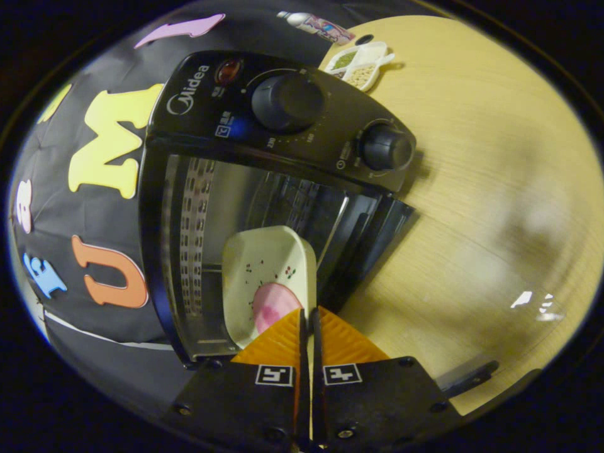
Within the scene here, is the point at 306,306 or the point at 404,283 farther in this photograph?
the point at 404,283

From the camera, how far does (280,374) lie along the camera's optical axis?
59 millimetres

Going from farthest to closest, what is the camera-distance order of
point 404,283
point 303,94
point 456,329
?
point 404,283, point 456,329, point 303,94

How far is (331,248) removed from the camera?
22.0 centimetres

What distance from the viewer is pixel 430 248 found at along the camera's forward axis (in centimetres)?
14.4

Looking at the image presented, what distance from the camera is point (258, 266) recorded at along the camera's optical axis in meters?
0.19

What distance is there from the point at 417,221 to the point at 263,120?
15.1 centimetres

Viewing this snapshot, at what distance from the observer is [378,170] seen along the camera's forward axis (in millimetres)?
137

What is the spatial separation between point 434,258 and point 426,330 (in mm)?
76

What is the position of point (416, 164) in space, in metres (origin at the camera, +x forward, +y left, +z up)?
(0.161, -0.108, 0.068)

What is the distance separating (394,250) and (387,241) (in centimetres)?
1.4

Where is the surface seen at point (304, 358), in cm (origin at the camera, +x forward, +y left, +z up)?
(8.0, -0.1, -7.4)

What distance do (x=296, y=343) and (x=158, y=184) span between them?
126 millimetres

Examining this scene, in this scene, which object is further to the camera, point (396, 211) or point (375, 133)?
point (396, 211)

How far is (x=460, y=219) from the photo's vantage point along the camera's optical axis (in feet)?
0.41

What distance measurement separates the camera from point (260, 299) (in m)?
0.18

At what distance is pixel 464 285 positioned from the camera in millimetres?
111
